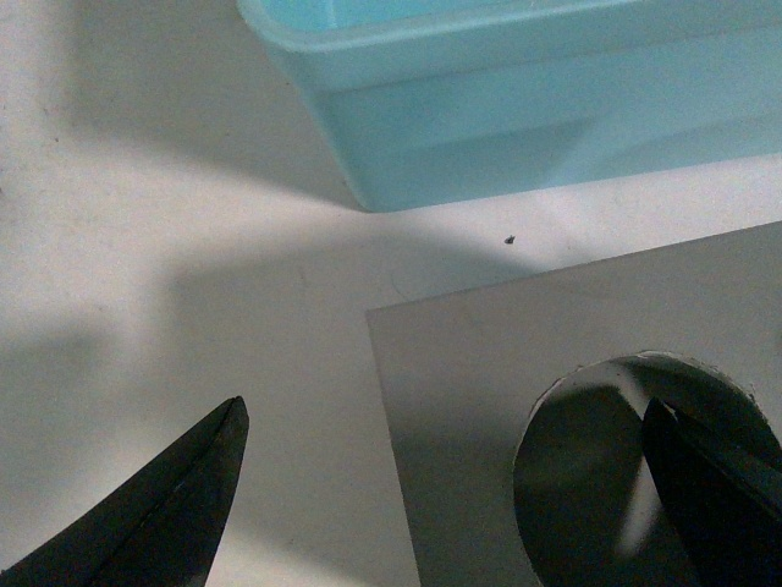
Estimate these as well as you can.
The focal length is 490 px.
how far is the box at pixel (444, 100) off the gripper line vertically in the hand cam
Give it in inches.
2 up
